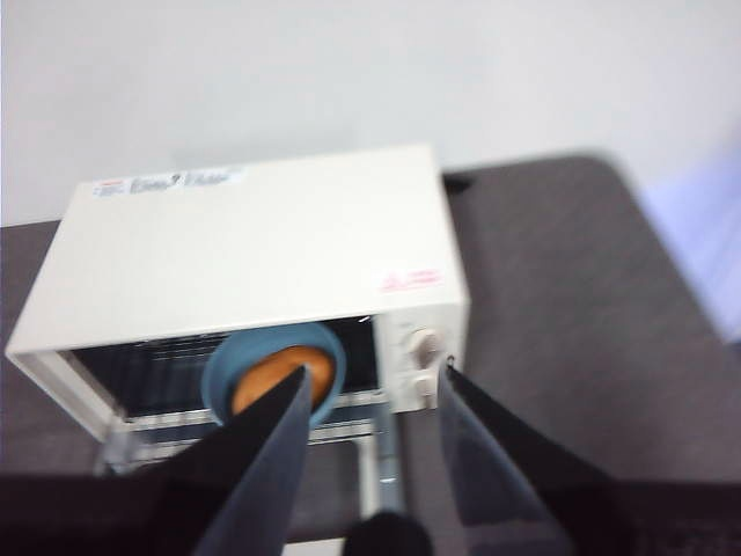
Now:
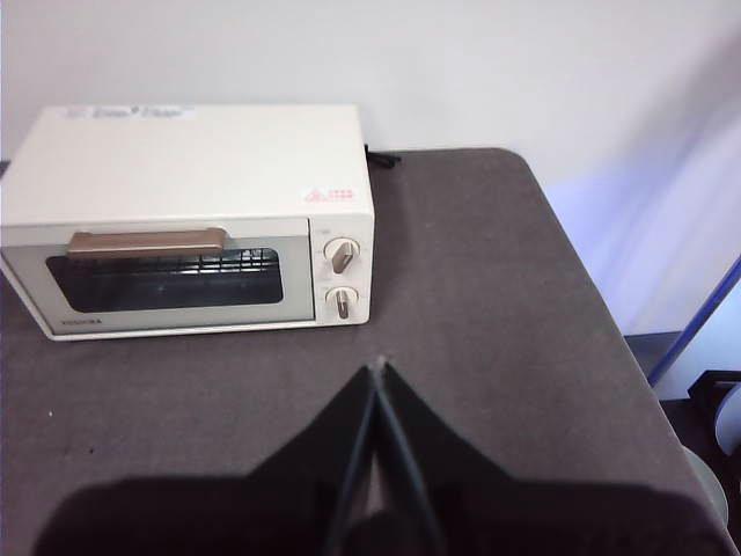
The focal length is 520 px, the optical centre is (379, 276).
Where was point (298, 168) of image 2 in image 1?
[367, 244]
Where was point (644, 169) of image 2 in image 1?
out of view
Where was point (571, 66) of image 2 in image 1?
[674, 59]
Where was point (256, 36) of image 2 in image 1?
[304, 65]
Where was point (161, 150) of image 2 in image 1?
[209, 230]
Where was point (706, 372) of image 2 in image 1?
out of view
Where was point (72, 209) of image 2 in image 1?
[113, 321]
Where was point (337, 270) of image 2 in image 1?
[419, 363]
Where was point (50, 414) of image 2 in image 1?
hidden
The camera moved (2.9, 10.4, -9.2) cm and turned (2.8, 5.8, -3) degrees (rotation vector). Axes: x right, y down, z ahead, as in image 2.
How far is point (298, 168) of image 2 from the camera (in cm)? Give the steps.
In image 1: (367, 244)
Lens distortion: small
Without the rotation = (367, 244) rotated by (-2.8, -5.8, 3) degrees = (315, 267)
Disparity in y = 267 - 168 = 99 px
Pixels from centre = 267 - 276 = -9 px
Depth = (focal length × move down - pixels from centre × move ahead) / disparity = (520 × 10.4 - (-9) × (-9.2)) / 99 = (5408 - 82.8) / 99 = 5325.2 / 99 = 53.8 cm
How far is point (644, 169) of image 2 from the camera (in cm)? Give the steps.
In image 1: out of view, so can't triangulate
Estimated depth ≈ 107.0 cm
